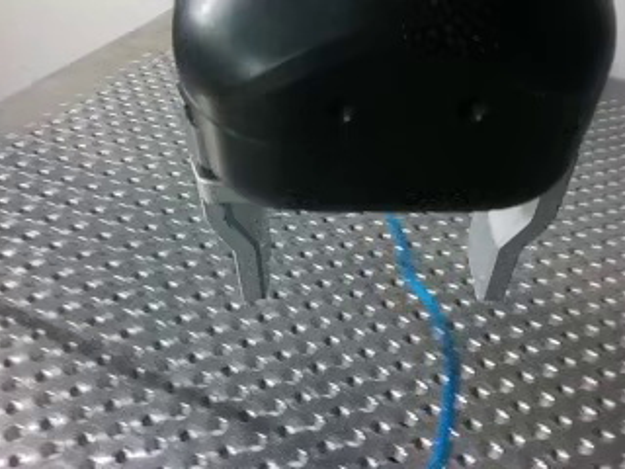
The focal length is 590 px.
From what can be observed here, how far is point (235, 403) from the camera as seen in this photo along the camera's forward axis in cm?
28.6

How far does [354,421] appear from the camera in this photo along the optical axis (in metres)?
0.282

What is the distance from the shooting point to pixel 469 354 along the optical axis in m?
0.319

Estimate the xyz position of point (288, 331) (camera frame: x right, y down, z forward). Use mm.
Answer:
(-13, 53, 325)

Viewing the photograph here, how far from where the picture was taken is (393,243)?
391 mm

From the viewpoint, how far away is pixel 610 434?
28.4 cm

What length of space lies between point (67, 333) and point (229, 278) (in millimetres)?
92

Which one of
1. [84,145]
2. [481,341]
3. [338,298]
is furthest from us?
[84,145]

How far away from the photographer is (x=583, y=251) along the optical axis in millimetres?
396

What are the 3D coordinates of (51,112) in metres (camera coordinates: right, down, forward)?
(-0.214, -0.100, 0.499)

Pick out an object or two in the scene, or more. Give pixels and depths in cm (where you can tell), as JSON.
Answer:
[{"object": "desk", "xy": [84, 323], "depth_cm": 32.1}, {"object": "blue cable", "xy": [440, 319]}]

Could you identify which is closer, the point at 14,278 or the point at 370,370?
the point at 370,370

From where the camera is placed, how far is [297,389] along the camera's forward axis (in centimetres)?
29.4

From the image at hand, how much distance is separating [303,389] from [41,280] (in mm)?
167

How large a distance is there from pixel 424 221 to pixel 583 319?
119mm

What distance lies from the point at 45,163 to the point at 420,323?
0.294 m

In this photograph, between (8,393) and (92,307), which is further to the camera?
(92,307)

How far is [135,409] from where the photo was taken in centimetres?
28.1
